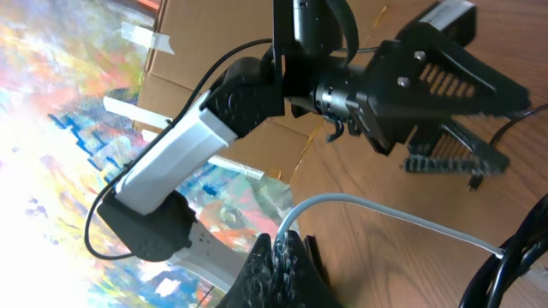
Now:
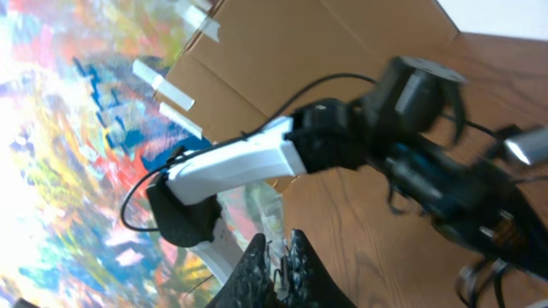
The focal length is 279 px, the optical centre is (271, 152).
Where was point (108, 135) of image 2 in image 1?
[106, 177]
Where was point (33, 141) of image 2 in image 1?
[42, 203]
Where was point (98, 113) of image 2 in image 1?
[89, 159]
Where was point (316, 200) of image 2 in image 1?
[318, 180]
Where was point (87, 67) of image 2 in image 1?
[64, 118]
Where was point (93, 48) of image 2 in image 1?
[62, 99]
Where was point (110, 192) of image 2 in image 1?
hidden
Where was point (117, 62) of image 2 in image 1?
[88, 104]
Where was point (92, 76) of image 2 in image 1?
[71, 126]
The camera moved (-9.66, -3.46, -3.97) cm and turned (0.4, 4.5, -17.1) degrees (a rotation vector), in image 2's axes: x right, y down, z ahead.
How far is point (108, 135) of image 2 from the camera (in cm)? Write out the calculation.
Same point in image 1: (106, 177)
Lens distortion: small
With the camera's turn undone = (106, 177) rotated by (-0.4, -4.5, 17.1) degrees = (75, 125)
Parallax in x = 75 - 108 = -33 px
Pixels from centre = 75 - 271 = -196 px
Depth = (focal length · move right - pixels from centre · move ahead) / parallax = (279 · (-9.66) - (-196) · (-3.97)) / (-33) = (-2695.14 - 778.12) / (-33) = -3473.26 / (-33) = 105.3 cm
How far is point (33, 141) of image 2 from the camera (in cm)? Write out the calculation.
Same point in image 1: (42, 203)
Lens distortion: small
With the camera's turn undone = (42, 203) rotated by (-0.4, -4.5, 17.1) degrees = (-3, 131)
Parallax in x = -3 - 33 = -36 px
Pixels from centre = -3 - 271 = -274 px
Depth = (focal length · move right - pixels from centre · move ahead) / parallax = (279 · (-9.66) - (-274) · (-3.97)) / (-36) = (-2695.14 - 1087.78) / (-36) = -3782.92 / (-36) = 105.1 cm
